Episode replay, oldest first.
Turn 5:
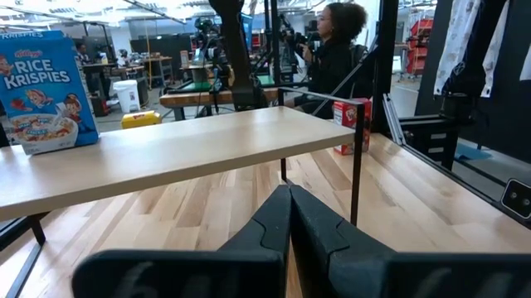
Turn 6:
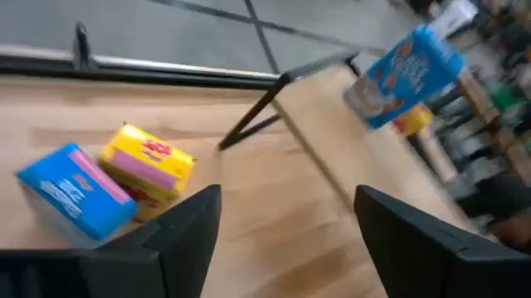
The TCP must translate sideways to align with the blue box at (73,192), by fifteen centimetres left.
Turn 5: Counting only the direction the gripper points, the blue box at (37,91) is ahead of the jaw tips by twenty centimetres.
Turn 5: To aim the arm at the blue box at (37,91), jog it twenty-six centimetres left and two centimetres up.
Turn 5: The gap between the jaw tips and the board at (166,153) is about twenty-one centimetres.
